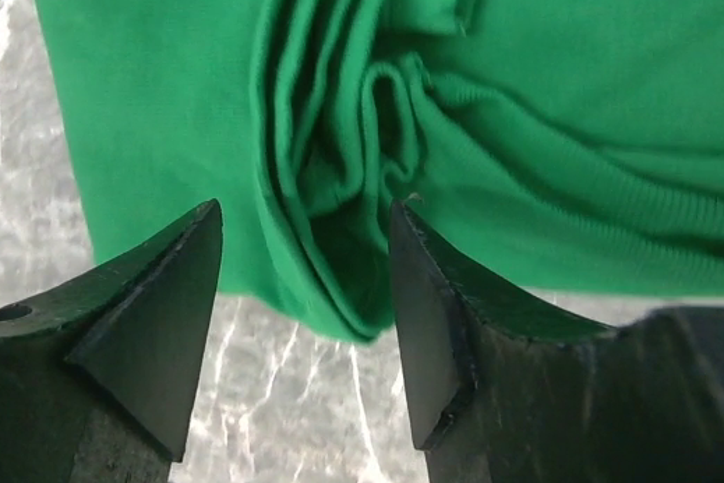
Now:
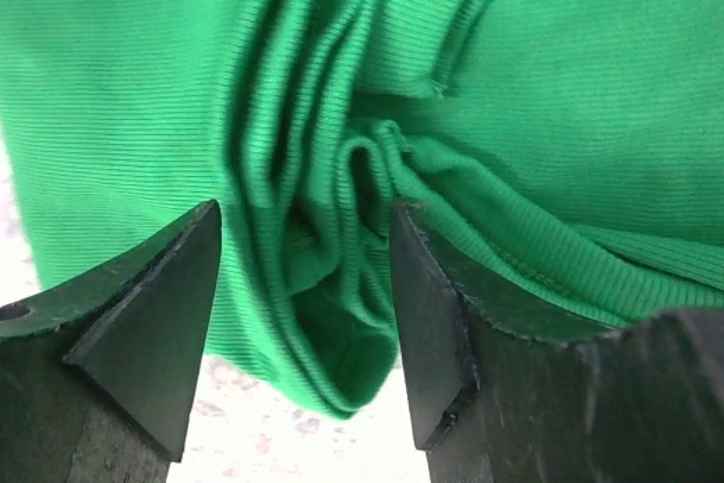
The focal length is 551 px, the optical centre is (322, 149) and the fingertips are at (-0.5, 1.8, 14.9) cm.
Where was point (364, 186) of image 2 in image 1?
[387, 115]
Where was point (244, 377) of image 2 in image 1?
[277, 321]
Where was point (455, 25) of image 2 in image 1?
out of view
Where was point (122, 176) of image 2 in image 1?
[164, 119]
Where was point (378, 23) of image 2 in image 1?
out of view
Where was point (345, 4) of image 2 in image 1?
out of view
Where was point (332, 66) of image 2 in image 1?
[360, 2]
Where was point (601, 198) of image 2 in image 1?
[619, 123]
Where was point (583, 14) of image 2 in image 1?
out of view
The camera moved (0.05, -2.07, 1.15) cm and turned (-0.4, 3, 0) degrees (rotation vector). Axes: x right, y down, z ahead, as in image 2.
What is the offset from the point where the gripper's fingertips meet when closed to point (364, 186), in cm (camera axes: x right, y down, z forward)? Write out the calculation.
Match in image 1: (387, 115)
Lens distortion: small
Without the rotation = (387, 115) rotated by (0.4, -3, 0) degrees = (358, 111)
Shift in y = 111 − 186 = -75 px
Pixels from centre = 111 − 149 = -38 px
Depth = (focal length × move down − pixels from centre × move ahead) ÷ shift = (551 × (-2.07) − (-38) × 1.15) ÷ (-75) = (-1140.57 − (-43.7)) ÷ (-75) = -1096.87 ÷ (-75) = 14.6 cm
Right of the camera = (x − centre x) × depth ÷ focal length = (364 − 322) × 14.6 ÷ 551 = 1.1 cm
Down from the camera = (y − centre y) × depth ÷ focal length = (186 − 149) × 14.6 ÷ 551 = 1.0 cm
From the fingertips = (right, down, depth) − fingertips = (1.1, 1.0, 14.6) − (-0.5, 1.8, 14.9) = (1.6, -0.8, -0.3) cm
Between the fingers? maybe
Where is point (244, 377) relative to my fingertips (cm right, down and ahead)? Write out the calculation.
Match in image 1: (277, 321)
Lens distortion: small
Without the rotation = (277, 321) rotated by (0.4, -3, 0) degrees = (248, 318)
Shift in y = 318 − 377 = -59 px
Pixels from centre = 318 − 149 = 169 px
Depth = (focal length × move down − pixels from centre × move ahead) ÷ shift = (551 × (-2.07) − 169 × 1.15) ÷ (-59) = (-1140.57 − 194.35) ÷ (-59) = -1334.92 ÷ (-59) = 22.6 cm
Right of the camera = (x − centre x) × depth ÷ focal length = (244 − 322) × 22.6 ÷ 551 = -3.2 cm
Down from the camera = (y − centre y) × depth ÷ focal length = (377 − 149) × 22.6 ÷ 551 = 9.4 cm
From the fingertips = (right, down, depth) − fingertips = (-3.2, 9.4, 22.6) − (-0.5, 1.8, 14.9) = (-2.7, 7.6, 7.7) cm
Between the fingers? no
